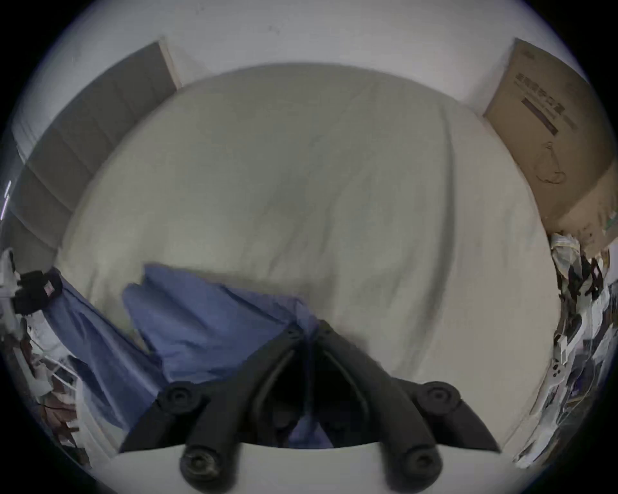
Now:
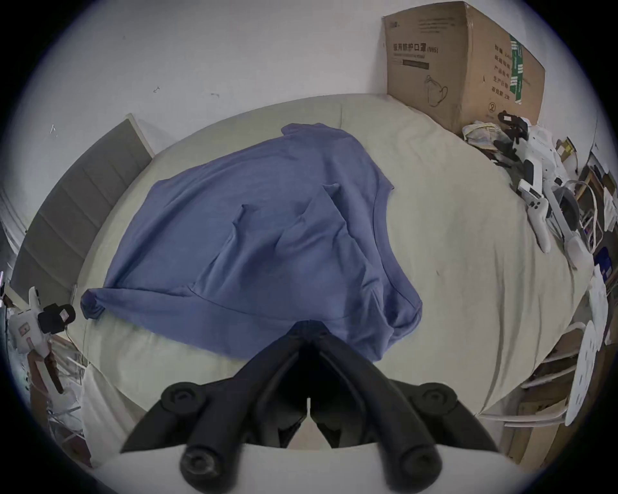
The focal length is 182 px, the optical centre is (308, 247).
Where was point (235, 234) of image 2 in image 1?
hidden
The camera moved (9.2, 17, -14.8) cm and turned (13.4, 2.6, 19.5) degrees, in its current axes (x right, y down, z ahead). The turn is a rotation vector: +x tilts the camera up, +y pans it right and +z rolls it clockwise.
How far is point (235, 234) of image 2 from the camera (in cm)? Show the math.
Match in image 1: hidden, so can't triangulate
Depth by eye ≈ 23.9 cm
